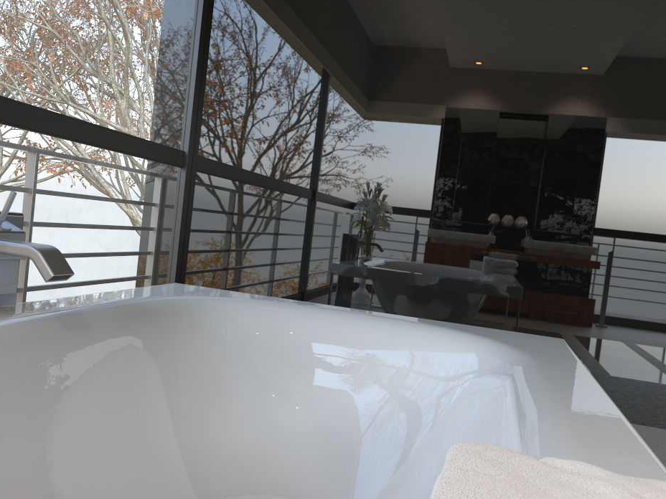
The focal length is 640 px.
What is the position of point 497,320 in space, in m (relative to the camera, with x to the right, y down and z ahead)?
(0.81, 0.35, 3.15)

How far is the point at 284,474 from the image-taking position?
1.77 meters

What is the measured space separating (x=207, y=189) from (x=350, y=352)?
1867mm

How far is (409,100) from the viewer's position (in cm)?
324

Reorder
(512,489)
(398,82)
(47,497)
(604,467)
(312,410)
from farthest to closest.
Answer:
(398,82)
(312,410)
(47,497)
(604,467)
(512,489)

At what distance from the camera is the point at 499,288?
3145 mm

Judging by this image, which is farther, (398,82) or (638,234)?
(398,82)

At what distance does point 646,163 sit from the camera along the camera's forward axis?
9.78 ft

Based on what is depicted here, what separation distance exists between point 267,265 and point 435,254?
90cm

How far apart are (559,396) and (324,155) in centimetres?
235

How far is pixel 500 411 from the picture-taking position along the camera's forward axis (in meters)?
1.29

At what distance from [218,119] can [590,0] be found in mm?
1960

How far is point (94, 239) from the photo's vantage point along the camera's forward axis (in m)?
4.33

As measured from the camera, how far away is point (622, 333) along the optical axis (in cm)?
301

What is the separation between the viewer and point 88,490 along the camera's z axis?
1327 mm

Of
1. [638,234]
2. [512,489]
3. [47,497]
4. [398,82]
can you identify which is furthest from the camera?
[398,82]

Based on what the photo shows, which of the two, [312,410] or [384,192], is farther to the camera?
[384,192]

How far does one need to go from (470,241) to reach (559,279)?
0.46 meters

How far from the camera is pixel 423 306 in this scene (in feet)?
10.6

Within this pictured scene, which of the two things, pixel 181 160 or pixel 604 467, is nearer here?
pixel 604 467

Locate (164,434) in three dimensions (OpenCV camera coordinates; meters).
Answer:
(-0.44, 0.48, 1.65)

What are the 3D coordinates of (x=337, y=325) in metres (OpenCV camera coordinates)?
(0.01, 0.23, 1.97)

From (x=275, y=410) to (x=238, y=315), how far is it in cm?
31
